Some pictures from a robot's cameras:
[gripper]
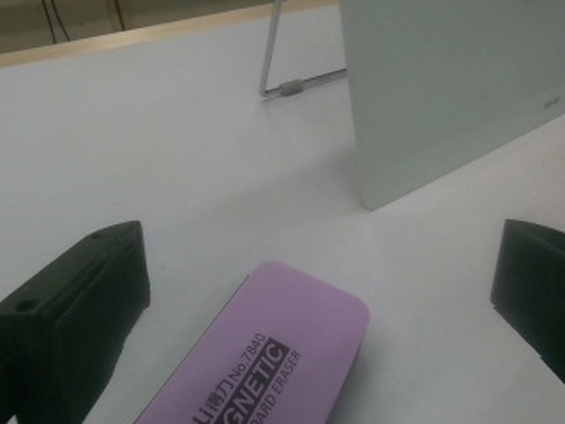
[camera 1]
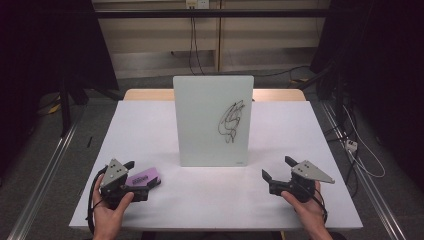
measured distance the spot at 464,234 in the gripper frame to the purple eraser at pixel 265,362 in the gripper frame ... 14.2cm
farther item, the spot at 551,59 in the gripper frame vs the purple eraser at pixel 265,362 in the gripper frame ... the spot at 551,59 in the gripper frame
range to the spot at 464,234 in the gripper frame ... 21.4cm
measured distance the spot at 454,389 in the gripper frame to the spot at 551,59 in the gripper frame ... 25.5cm
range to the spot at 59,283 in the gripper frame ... 6.4cm
